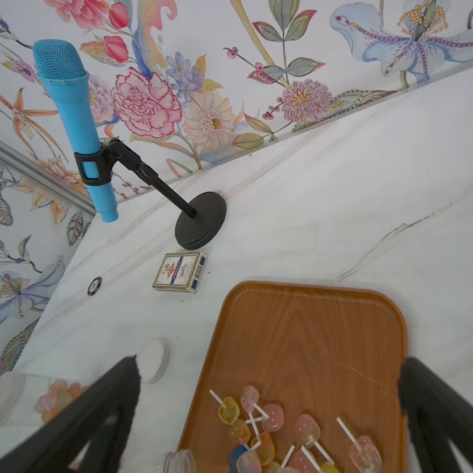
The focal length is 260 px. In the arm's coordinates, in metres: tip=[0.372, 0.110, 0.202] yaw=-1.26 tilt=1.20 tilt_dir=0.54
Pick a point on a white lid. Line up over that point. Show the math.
White lid: at (3, 396)
Where the gripper would land: (381, 422)
Offset right in the image ≈ -0.411 m
Offset up in the image ≈ 0.028 m
Image right, in the arm's axes = (cos(yaw), sin(yaw)) = (cos(-1.26), sin(-1.26)) = (0.306, -0.952)
Image up, in the arm's axes = (-sin(yaw), cos(yaw)) = (0.952, 0.306)
Move = offset right × image right + offset up × image up = -0.411 × (0.306, -0.952) + 0.028 × (0.952, 0.306) = (-0.099, 0.400) m
Target = tip + move = (0.372, 0.110) + (-0.099, 0.400) = (0.273, 0.510) m
Length of the move = √((-0.099)² + 0.400²) = 0.412 m
Already lined up (within 0.02 m)? 0.412 ≥ 0.02, so no
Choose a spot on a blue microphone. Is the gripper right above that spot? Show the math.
Blue microphone: at (61, 71)
Where the gripper would land: (381, 422)
Offset right in the image ≈ -0.209 m
Offset up in the image ≈ 0.282 m
Image right, in the arm's axes = (cos(yaw), sin(yaw)) = (cos(-1.26), sin(-1.26)) = (0.306, -0.952)
Image up, in the arm's axes = (-sin(yaw), cos(yaw)) = (0.952, 0.306)
Move = offset right × image right + offset up × image up = -0.209 × (0.306, -0.952) + 0.282 × (0.952, 0.306) = (0.205, 0.285) m
Target = tip + move = (0.372, 0.110) + (0.205, 0.285) = (0.577, 0.395) m
Length of the move = √(0.205² + 0.285²) = 0.351 m
Lined up (within 0.02 m)? 0.351 ≥ 0.02, so no
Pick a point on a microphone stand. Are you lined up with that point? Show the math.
Microphone stand: at (203, 212)
Where the gripper would land: (381, 422)
Offset right in the image ≈ -0.237 m
Offset up in the image ≈ 0.303 m
Image right, in the arm's axes = (cos(yaw), sin(yaw)) = (cos(-1.26), sin(-1.26)) = (0.306, -0.952)
Image up, in the arm's axes = (-sin(yaw), cos(yaw)) = (0.952, 0.306)
Move = offset right × image right + offset up × image up = -0.237 × (0.306, -0.952) + 0.303 × (0.952, 0.306) = (0.216, 0.318) m
Target = tip + move = (0.372, 0.110) + (0.216, 0.318) = (0.588, 0.428) m
Length of the move = √(0.216² + 0.318²) = 0.384 m
Lined up (within 0.02 m)? 0.384 ≥ 0.02, so no
